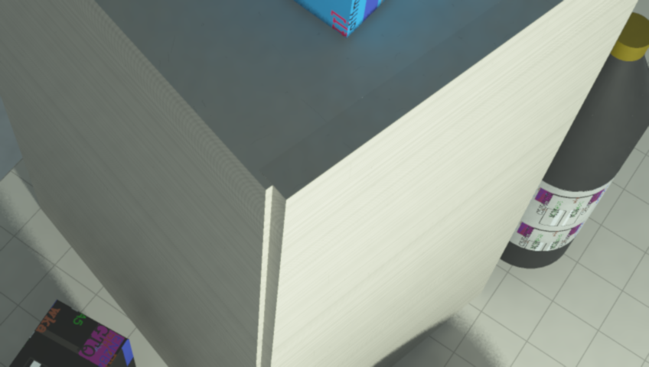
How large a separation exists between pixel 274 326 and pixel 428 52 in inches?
7.08

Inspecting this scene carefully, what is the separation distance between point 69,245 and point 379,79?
0.564 metres

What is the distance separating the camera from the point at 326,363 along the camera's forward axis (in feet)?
2.442

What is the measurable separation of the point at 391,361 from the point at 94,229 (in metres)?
0.274

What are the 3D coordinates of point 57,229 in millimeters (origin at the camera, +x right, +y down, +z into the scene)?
(-239, 42, 979)

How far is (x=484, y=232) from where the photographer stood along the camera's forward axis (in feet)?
2.581

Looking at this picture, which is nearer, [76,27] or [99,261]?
[76,27]

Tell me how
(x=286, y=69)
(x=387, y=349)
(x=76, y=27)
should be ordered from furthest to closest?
(x=387, y=349) > (x=76, y=27) > (x=286, y=69)

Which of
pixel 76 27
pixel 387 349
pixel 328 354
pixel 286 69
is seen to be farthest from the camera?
pixel 387 349

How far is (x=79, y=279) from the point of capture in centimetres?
95.9

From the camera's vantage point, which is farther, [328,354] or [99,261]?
[99,261]

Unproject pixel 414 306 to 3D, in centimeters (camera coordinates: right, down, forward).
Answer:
(6.7, 9.1, 80.9)

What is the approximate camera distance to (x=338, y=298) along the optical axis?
633 millimetres

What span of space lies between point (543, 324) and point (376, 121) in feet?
1.815

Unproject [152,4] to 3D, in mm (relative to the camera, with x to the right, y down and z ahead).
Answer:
(-77, -80, 489)

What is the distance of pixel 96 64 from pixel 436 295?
382 millimetres

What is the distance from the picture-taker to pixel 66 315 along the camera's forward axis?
0.781 m

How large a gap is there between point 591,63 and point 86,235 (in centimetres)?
43.4

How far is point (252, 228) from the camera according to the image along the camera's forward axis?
19.56 inches

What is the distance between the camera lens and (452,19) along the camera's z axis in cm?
49.7

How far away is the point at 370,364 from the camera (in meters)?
0.861

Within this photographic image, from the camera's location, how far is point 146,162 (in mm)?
582

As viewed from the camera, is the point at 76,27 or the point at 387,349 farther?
the point at 387,349
